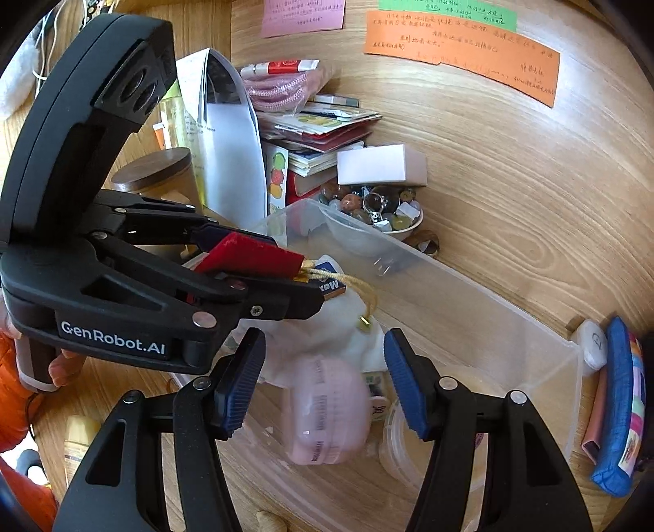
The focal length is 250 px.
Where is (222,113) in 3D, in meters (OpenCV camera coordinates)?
(-0.107, -0.170, 0.214)

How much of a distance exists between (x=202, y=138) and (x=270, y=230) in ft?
0.667

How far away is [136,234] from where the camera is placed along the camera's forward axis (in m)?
0.110

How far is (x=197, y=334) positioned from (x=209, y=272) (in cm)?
3.7

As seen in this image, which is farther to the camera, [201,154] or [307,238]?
[201,154]

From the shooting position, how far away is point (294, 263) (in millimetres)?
116

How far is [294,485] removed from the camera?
0.383ft

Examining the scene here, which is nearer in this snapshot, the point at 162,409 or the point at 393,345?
the point at 162,409

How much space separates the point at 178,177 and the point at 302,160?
117mm

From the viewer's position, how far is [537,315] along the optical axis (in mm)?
215

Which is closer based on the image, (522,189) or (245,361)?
(245,361)

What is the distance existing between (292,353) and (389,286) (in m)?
0.100

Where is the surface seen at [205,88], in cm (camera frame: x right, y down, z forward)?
(-9.2, -14.4, 14.3)

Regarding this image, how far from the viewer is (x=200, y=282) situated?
0.269 ft

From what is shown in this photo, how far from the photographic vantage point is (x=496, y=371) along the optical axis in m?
0.160

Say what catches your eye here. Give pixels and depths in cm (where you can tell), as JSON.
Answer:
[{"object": "pouch", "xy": [249, 254], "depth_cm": 9.7}, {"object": "clear round lid", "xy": [404, 445]}, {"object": "pink round case", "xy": [327, 413], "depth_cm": 9.6}, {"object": "white bag", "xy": [343, 327], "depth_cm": 16.1}, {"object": "wooden-lidded jar", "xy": [155, 172], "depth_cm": 16.9}, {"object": "bin", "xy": [470, 303], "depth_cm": 15.1}]

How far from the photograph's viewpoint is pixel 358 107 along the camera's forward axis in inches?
9.96

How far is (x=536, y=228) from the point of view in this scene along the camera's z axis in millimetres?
191
